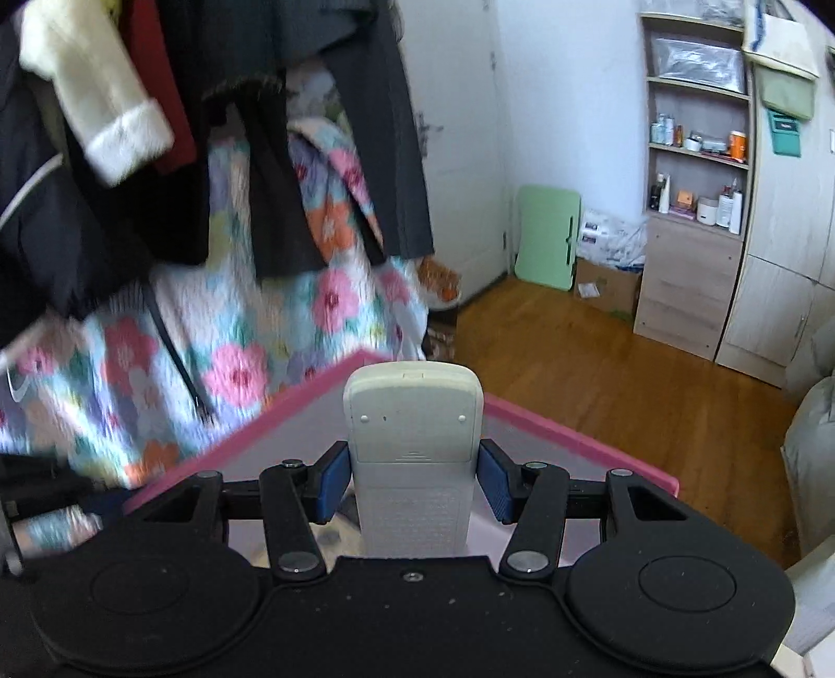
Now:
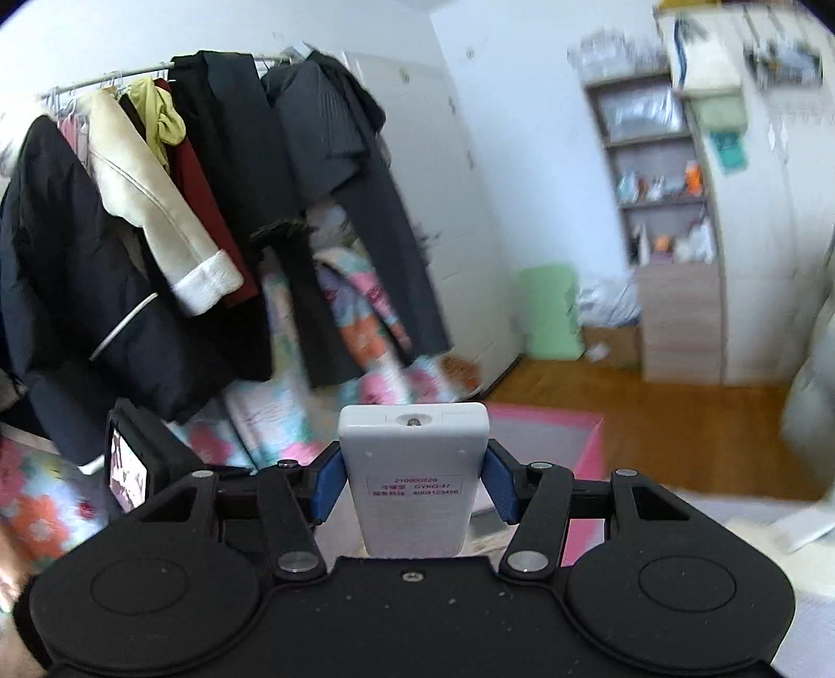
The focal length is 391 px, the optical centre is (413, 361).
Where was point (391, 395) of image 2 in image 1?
[354, 295]
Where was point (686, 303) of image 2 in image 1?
[697, 267]
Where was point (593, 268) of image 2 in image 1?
[604, 202]
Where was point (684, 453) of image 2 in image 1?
[662, 426]
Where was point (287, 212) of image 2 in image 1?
[259, 67]
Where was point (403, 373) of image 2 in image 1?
[371, 272]
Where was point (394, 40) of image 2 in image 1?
out of view
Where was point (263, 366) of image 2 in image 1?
[197, 247]
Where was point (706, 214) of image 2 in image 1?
[743, 185]
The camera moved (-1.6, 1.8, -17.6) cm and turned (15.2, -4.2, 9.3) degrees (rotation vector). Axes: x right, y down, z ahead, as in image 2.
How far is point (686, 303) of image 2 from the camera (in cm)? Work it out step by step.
In image 1: (697, 267)
Lens distortion: too large to triangulate
Estimated depth ≈ 146.3 cm
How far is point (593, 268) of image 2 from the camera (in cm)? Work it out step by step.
In image 1: (604, 202)
Lens distortion: too large to triangulate
Estimated depth ≈ 198.3 cm
